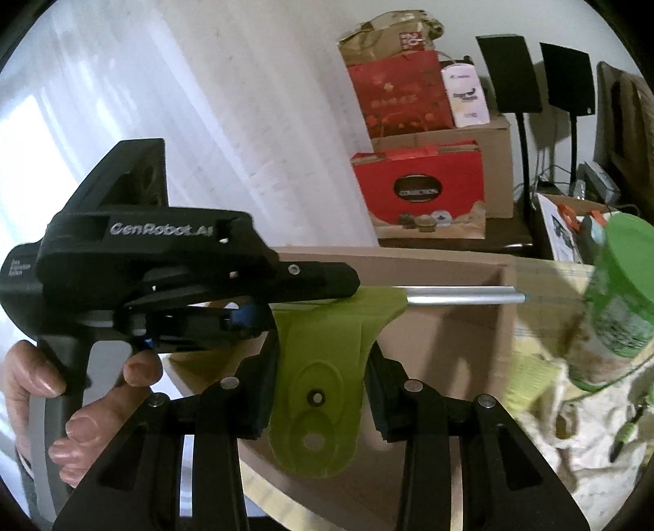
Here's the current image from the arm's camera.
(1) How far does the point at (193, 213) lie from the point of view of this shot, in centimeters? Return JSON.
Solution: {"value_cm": 6.9}
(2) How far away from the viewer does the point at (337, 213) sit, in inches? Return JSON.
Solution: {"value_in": 18.9}
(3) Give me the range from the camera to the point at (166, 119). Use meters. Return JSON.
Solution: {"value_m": 0.255}
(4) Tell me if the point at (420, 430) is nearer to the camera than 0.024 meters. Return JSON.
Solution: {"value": false}
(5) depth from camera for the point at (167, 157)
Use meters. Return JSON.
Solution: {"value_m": 0.278}
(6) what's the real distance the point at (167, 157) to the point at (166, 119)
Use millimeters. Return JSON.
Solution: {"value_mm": 57}
